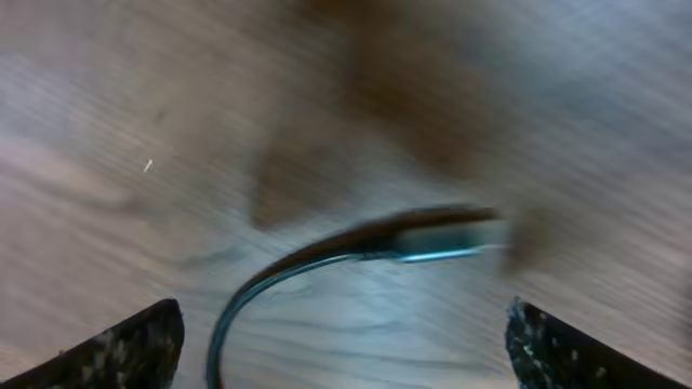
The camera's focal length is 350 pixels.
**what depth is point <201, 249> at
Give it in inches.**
4.9 in

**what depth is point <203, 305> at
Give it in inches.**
5.3 in

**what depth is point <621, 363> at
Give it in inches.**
2.5 in

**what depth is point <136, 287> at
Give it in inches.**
5.4 in

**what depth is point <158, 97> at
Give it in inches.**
4.2 in

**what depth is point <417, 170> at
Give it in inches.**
4.0 in

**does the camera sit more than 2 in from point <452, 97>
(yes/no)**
yes

